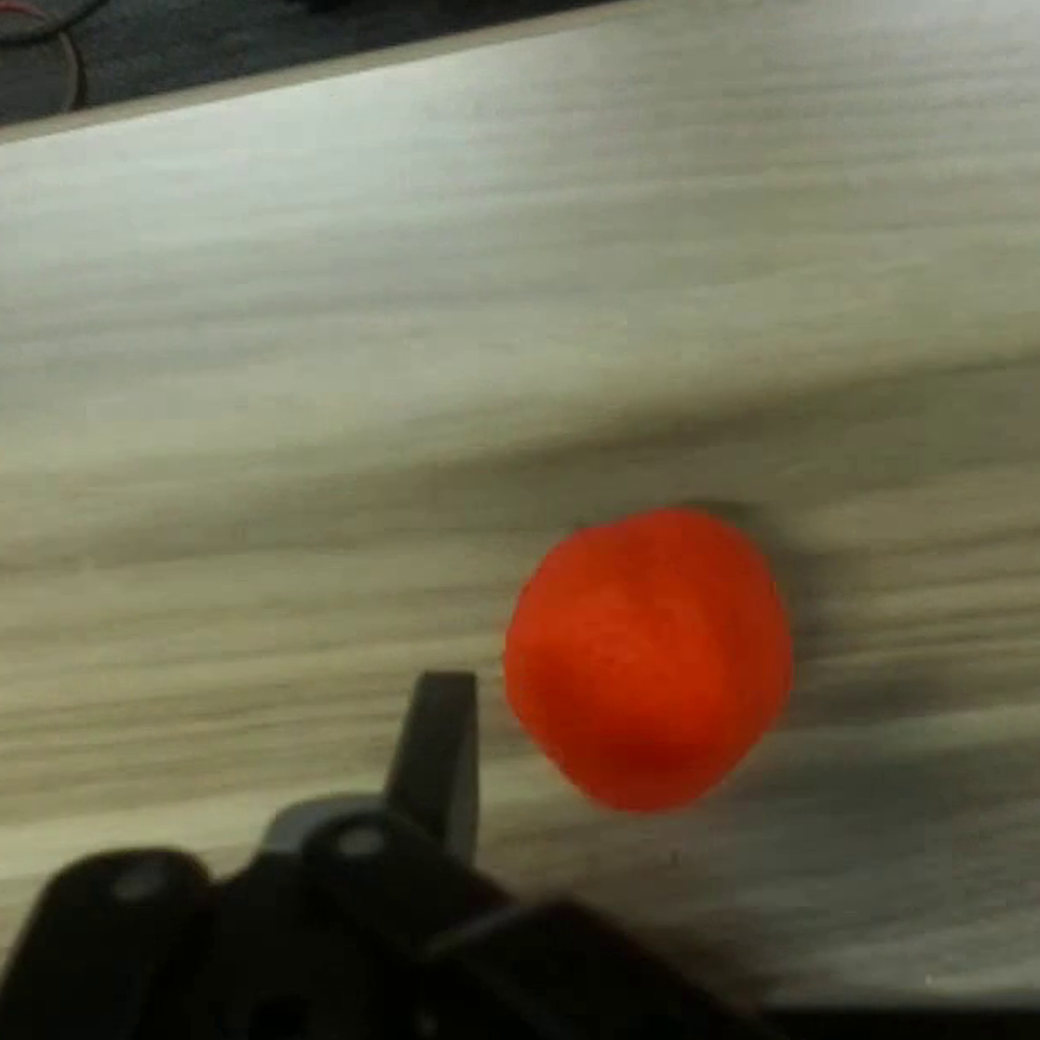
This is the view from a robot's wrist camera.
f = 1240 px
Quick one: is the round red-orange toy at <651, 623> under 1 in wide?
No.
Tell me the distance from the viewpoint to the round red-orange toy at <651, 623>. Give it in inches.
Approx. 6.8 in.
